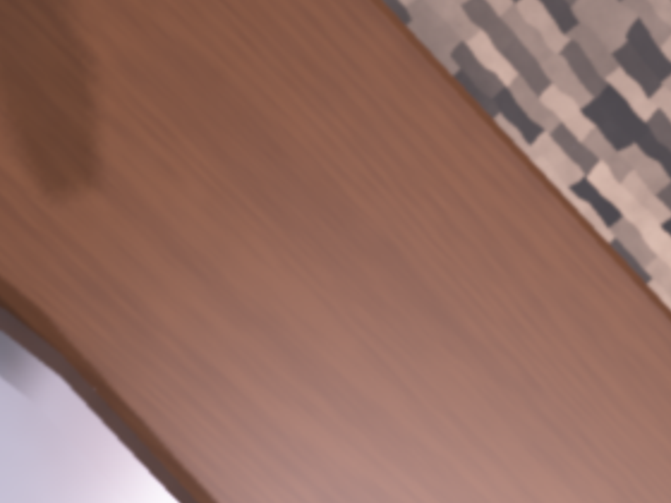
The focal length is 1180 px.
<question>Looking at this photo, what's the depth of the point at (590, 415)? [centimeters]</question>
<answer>roughly 27 centimeters</answer>
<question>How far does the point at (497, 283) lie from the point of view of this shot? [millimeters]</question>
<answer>roughly 262 millimeters</answer>
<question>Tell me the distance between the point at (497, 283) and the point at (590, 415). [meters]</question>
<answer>roughly 0.04 meters</answer>
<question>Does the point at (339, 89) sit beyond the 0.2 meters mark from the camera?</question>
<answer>yes</answer>
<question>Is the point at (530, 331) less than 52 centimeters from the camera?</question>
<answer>yes</answer>
